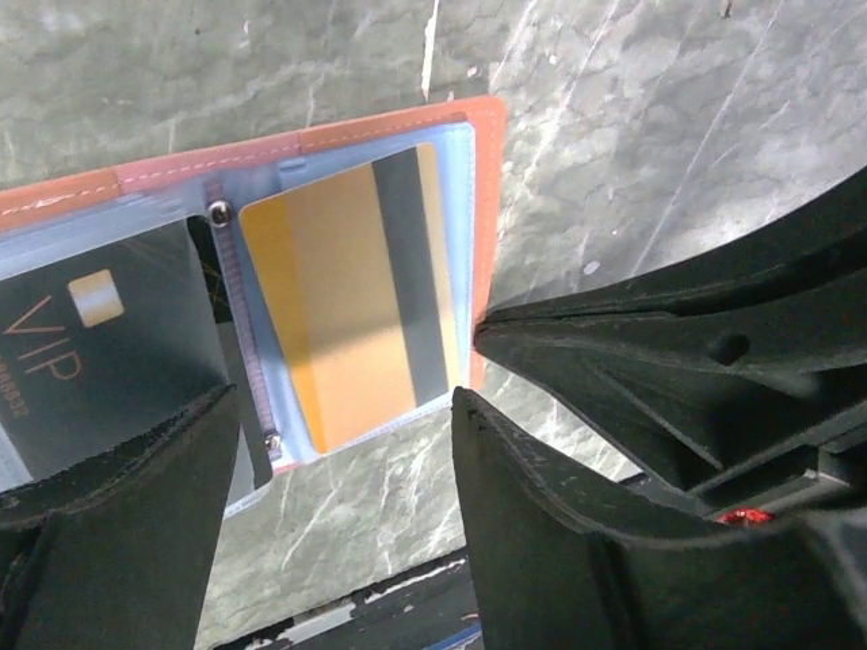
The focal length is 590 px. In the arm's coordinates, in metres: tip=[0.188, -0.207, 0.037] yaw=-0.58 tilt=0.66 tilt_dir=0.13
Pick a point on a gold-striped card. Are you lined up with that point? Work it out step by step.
Gold-striped card: at (344, 237)
Going straight down, the gripper lands at: (308, 361)
Gap right in the picture ~ 0.012 m
Gap up in the picture ~ 0.034 m
Picture right, in the arm's axes = (cos(yaw), sin(yaw)) = (cos(-0.58), sin(-0.58)) = (0.836, -0.548)
Picture up, in the arm's axes = (-sin(yaw), cos(yaw)) = (0.548, 0.836)
Move = gap right * picture right + gap up * picture up = 0.012 * (0.836, -0.548) + 0.034 * (0.548, 0.836) = (0.029, 0.022) m
Goal = tip + move = (0.188, -0.207) + (0.029, 0.022) = (0.217, -0.185) m
Distance to move = sqrt(0.029**2 + 0.022**2) = 0.036 m
Lined up (within 0.02 m)? 0.036 >= 0.02, so no
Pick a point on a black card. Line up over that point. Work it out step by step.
Black card: at (86, 339)
Going straight down, the gripper lands at: (308, 361)
Gap right in the picture ~ -0.054 m
Gap up in the picture ~ 0.027 m
Picture right, in the arm's axes = (cos(yaw), sin(yaw)) = (cos(-0.58), sin(-0.58)) = (0.836, -0.548)
Picture up, in the arm's axes = (-sin(yaw), cos(yaw)) = (0.548, 0.836)
Move = gap right * picture right + gap up * picture up = -0.054 * (0.836, -0.548) + 0.027 * (0.548, 0.836) = (-0.030, 0.052) m
Goal = tip + move = (0.188, -0.207) + (-0.030, 0.052) = (0.158, -0.155) m
Distance to move = sqrt((-0.030)**2 + 0.052**2) = 0.060 m
Lined up already (within 0.02 m)? 0.060 >= 0.02, so no
